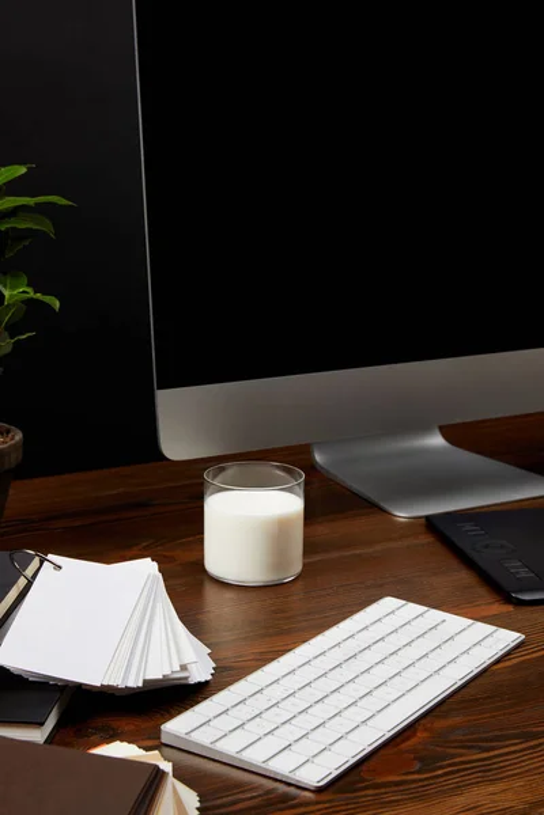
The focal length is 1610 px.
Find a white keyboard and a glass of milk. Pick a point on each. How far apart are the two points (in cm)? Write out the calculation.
White keyboard: pixel (340, 693), depth ≈ 112.8 cm
Glass of milk: pixel (253, 522), depth ≈ 133.2 cm
Difference across the image ≈ 12.3 cm
Depth difference = 133.2 - 112.8 = 20.4 cm
Total distance = sqrt(difference across the image^2 + depth difference^2) = sqrt(12.3^2 + 20.4^2) = 23.8 cm
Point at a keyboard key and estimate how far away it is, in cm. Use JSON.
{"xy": [411, 702], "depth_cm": 112.4}
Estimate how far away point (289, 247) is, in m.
1.452
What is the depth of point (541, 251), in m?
1.607
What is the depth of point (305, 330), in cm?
147.1
